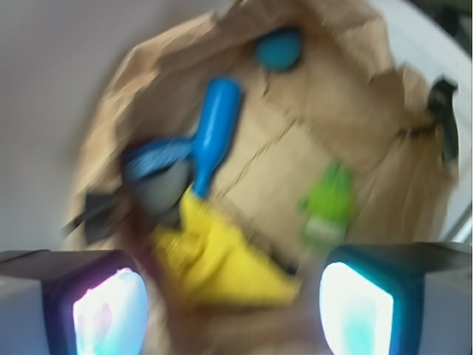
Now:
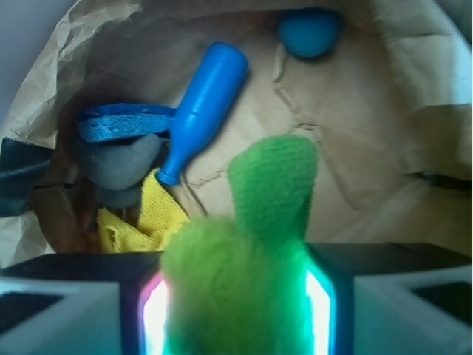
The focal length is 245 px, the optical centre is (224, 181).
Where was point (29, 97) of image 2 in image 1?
[95, 152]
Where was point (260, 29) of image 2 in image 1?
[242, 57]
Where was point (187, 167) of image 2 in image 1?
[213, 179]
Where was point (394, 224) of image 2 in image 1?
[393, 179]
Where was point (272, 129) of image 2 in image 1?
[272, 131]
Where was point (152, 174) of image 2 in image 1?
[188, 191]
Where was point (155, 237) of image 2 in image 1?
[203, 238]
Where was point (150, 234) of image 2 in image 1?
[199, 237]
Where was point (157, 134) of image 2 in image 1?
[184, 158]
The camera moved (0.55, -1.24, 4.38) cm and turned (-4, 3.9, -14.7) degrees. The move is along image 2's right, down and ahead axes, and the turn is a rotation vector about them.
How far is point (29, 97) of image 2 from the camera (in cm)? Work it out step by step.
Match in image 1: (95, 152)
Lens distortion: too large to triangulate
Estimated depth ≈ 11.3 cm
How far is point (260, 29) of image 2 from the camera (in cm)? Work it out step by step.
Match in image 1: (242, 57)
Lens distortion: too large to triangulate
Estimated depth ≈ 18.3 cm
